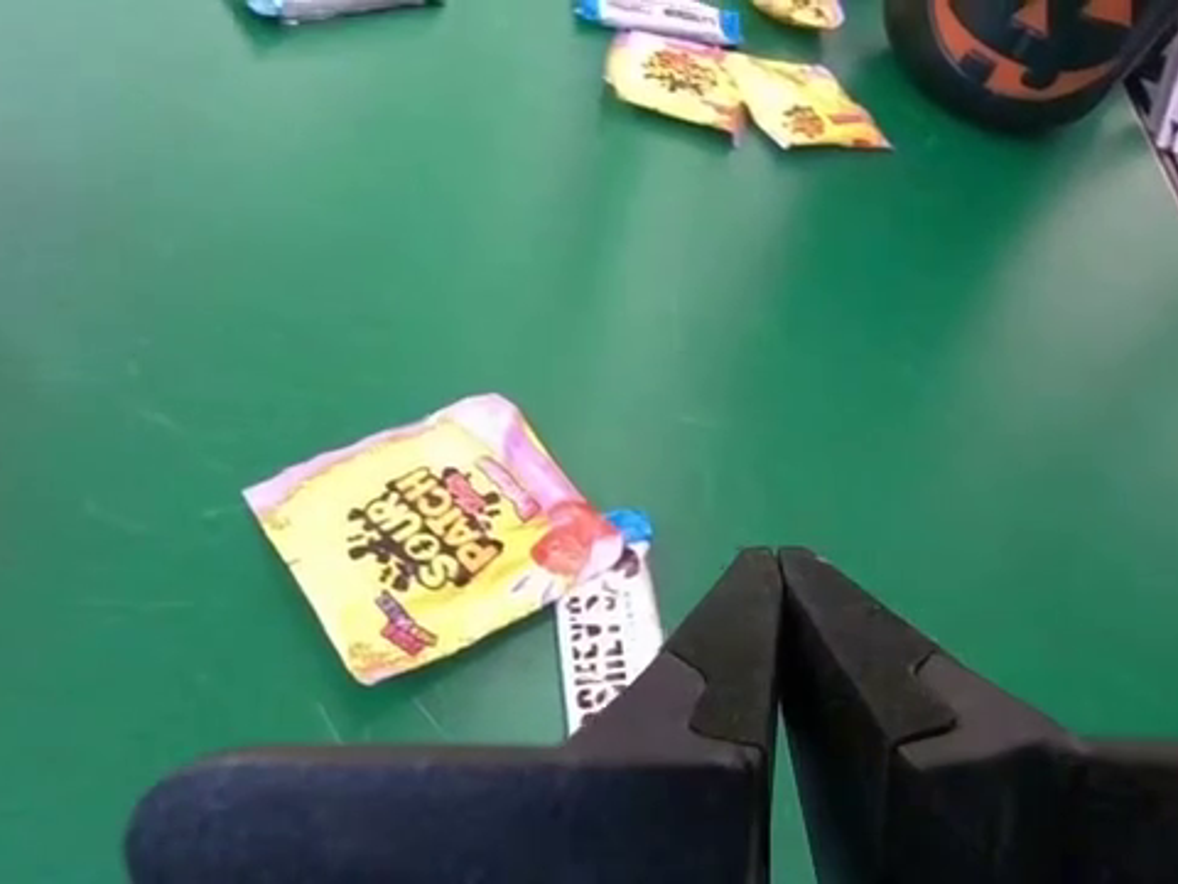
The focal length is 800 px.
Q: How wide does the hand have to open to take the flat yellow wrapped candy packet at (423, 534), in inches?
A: 3.0 inches
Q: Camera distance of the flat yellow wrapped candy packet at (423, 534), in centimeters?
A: 21.8 centimeters
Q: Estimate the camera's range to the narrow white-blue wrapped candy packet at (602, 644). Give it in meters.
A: 0.217 meters
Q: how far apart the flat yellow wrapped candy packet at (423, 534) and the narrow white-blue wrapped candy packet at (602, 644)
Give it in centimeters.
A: 5.8 centimeters
